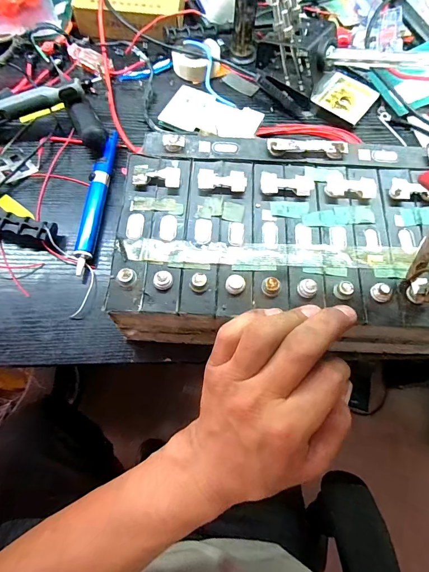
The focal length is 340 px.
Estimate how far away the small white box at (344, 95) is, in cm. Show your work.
Endpoints: (317, 82), (368, 110)
True span ≈ 7.8 cm
Apparent span = √((368 − 317)² + (110 − 82)²) = 58 px
Depth = focal length × true span ÷ apparent span = 340 × 7.8 ÷ 58 = 45.7 cm
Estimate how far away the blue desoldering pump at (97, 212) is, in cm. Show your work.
Endpoints: (111, 133), (79, 277)
True span ≈ 17.2 cm
Apparent span = √((111 − 79)² + (277 − 133)²) = 148 px
Depth = focal length × true span ÷ apparent span = 340 × 17.2 ÷ 148 = 39.5 cm
